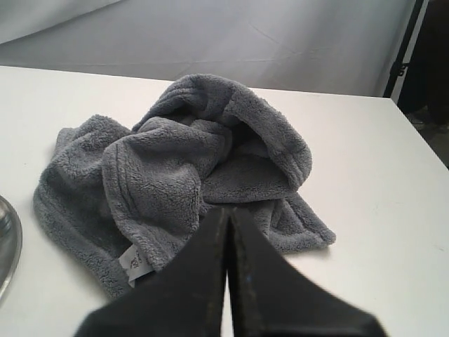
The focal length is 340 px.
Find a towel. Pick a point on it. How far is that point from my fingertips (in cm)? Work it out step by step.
Where the fingertips would meet: at (228, 251), depth ≈ 12.0 cm
Towel: at (119, 187), depth ≈ 30.9 cm
Ahead = object depth - fingertip depth = 30.9 - 12.0 = 18.9 cm
Right of the fingertips ≈ -9.5 cm
Down from the fingertips ≈ -0.4 cm
Straight-line distance = √(ahead² + right² + down²) = √(18.9² + (-9.5)² + (-0.4)²) = 21.2 cm
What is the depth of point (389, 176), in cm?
46.8
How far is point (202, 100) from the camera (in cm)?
37.8
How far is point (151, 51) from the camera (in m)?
1.11
